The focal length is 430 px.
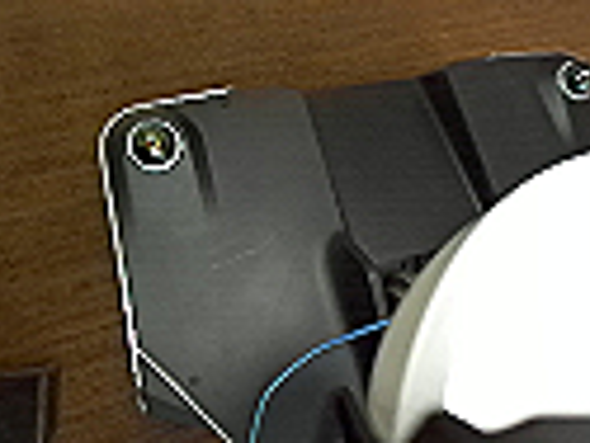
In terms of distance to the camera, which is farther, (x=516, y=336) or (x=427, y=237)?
(x=427, y=237)

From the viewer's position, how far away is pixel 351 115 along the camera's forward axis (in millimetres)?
545

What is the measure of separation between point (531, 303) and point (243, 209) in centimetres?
33.1

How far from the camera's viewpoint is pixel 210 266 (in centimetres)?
41.9

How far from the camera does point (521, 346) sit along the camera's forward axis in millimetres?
138

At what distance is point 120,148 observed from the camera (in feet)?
1.416

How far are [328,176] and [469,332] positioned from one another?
342 millimetres

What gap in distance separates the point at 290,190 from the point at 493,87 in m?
0.306

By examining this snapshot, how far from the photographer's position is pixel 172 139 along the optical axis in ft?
1.440

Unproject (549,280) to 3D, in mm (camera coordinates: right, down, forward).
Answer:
(82, 19, 137)

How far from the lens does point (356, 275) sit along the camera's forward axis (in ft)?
1.405

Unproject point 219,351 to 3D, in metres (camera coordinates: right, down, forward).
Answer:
(-0.070, 0.120, 0.395)

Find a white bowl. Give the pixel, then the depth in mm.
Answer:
[564,308], 141 mm

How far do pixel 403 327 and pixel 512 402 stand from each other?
43 millimetres

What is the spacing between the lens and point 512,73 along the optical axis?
555mm

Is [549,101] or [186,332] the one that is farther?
[549,101]

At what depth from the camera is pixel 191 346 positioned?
393 mm

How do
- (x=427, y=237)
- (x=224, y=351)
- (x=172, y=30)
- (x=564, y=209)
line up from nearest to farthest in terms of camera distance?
(x=564, y=209) < (x=224, y=351) < (x=427, y=237) < (x=172, y=30)
